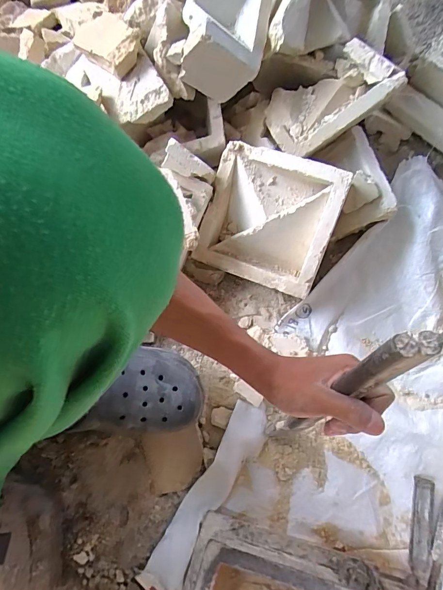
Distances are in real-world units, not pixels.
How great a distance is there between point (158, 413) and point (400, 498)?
39.8 cm

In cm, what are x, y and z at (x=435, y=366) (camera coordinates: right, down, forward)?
(36.0, 12.1, 62.1)

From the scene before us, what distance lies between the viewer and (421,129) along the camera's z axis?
70.1 centimetres

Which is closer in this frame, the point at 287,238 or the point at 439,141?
the point at 287,238

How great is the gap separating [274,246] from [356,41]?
34.2 cm

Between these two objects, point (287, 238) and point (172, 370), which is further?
point (287, 238)

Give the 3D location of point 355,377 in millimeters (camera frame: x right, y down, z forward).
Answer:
(100, 61, 274)

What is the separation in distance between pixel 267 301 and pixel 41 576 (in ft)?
1.644

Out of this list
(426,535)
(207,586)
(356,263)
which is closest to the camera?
(207,586)

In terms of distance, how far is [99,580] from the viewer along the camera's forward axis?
0.534 meters

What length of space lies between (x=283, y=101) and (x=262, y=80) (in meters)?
0.063

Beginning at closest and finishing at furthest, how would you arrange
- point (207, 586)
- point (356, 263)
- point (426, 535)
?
point (207, 586), point (426, 535), point (356, 263)

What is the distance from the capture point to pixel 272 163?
562 millimetres

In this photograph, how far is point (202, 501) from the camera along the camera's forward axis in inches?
21.73

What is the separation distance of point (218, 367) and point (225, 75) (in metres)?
0.448

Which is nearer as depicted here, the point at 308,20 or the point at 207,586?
the point at 207,586

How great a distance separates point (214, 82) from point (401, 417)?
592mm

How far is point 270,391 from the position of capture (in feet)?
1.126

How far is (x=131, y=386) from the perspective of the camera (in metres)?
0.485

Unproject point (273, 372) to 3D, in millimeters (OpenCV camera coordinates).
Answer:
(49, 73, 344)

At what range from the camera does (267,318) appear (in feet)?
2.041

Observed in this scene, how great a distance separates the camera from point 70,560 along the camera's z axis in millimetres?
534

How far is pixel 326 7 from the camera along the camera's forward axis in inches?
20.58
